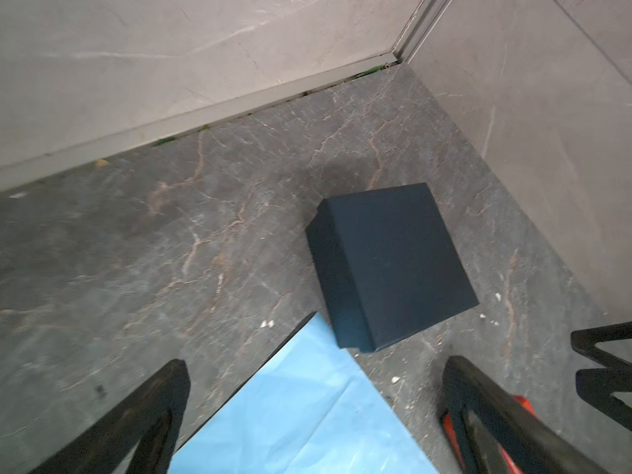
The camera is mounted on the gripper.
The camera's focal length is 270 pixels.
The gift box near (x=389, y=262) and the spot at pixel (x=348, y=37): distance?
0.348 meters

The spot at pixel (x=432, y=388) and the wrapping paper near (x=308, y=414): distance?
0.147 meters

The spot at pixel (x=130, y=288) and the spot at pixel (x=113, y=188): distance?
0.094 meters

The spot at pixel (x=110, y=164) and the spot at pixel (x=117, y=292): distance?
0.121 meters

